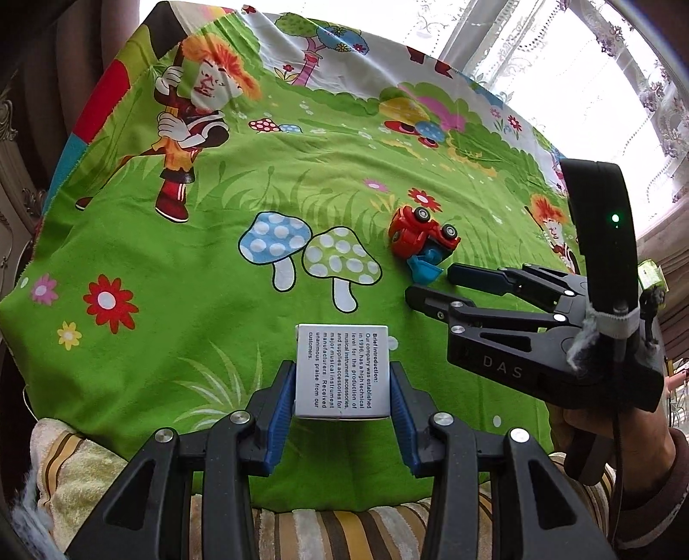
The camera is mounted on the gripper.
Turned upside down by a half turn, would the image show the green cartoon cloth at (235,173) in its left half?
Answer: no
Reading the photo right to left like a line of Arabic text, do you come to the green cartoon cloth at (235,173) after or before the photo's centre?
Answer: after
